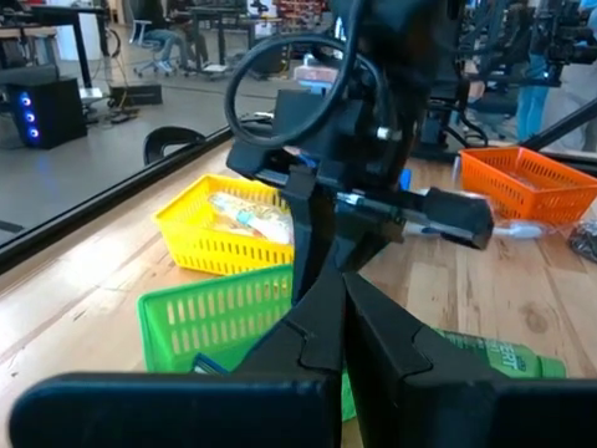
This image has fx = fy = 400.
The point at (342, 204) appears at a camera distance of 0.26 m.
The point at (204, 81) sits 4.70 m from the camera.
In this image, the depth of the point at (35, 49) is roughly 3.53 m.
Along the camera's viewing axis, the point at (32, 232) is 0.42 m out.
